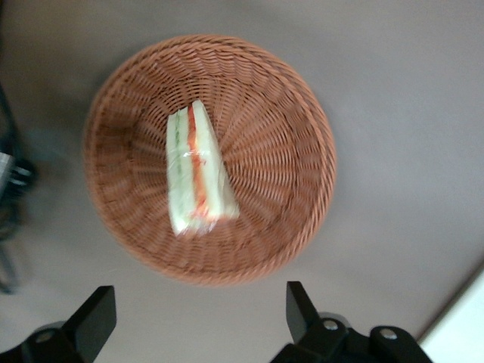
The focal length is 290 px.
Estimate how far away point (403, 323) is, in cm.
43.0
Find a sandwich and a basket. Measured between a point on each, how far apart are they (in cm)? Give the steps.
Sandwich: pixel (197, 170), depth ≈ 28.7 cm
Basket: pixel (287, 151), depth ≈ 36.9 cm
Gap across the image ≈ 10.5 cm
Depth gap = 36.9 − 28.7 = 8.2 cm
Total distance = √(gap across the image² + depth gap²) = √(10.5² + 8.2²) = 13.3 cm
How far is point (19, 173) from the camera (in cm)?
37.5
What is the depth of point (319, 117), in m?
0.31
